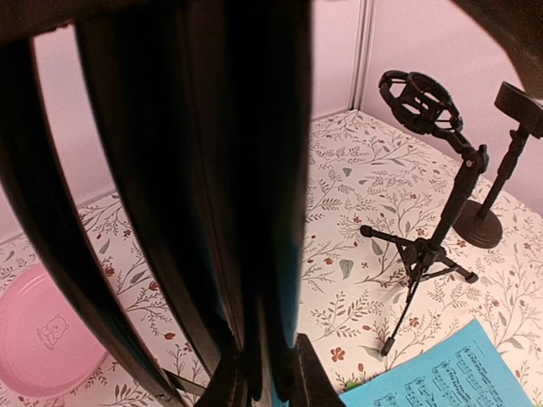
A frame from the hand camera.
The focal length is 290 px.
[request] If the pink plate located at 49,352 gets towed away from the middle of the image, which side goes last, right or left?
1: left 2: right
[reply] 2: right
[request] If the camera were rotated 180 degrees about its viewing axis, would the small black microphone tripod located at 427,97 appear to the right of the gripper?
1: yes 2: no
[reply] 2: no
